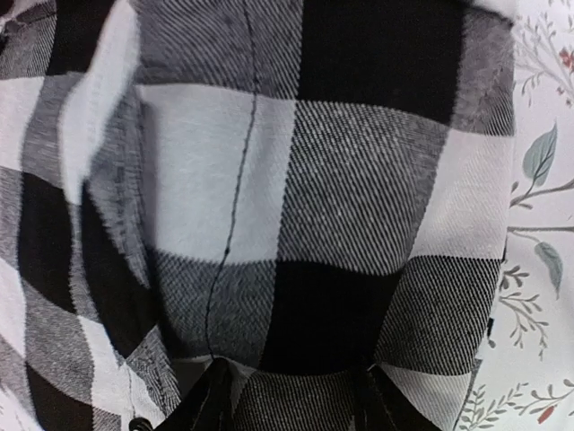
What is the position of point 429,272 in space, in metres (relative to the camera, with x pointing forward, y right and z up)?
(0.079, 0.039, -0.016)

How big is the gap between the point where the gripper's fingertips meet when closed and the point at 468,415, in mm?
81

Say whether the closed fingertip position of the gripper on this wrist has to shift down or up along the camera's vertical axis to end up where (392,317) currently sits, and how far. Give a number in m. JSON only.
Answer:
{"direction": "up", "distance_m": 0.022}

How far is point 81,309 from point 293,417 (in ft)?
0.269

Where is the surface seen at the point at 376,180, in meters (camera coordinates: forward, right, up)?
(0.079, 0.023, 0.009)

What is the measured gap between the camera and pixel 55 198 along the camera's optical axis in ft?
0.284

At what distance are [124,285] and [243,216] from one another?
46 mm

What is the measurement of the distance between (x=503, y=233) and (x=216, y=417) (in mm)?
97

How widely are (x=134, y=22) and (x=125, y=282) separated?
86mm

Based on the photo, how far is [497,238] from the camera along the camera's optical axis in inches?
2.90

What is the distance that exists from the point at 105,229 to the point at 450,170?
107mm

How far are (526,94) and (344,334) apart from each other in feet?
0.392

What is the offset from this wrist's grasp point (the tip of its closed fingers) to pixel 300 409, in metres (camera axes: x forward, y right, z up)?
(-0.012, 0.002, -0.008)

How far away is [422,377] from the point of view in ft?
0.252

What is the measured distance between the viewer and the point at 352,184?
7.9 cm

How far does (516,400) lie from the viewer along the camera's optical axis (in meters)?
0.091

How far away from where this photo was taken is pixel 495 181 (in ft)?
0.246

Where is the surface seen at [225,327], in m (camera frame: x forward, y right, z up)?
(0.087, -0.019, -0.034)

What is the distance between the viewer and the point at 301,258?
8.3cm

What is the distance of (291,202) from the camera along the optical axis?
0.270 ft

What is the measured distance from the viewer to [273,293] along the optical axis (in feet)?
0.277

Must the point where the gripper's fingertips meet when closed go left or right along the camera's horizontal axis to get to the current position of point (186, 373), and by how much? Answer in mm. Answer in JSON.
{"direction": "left", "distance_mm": 35}
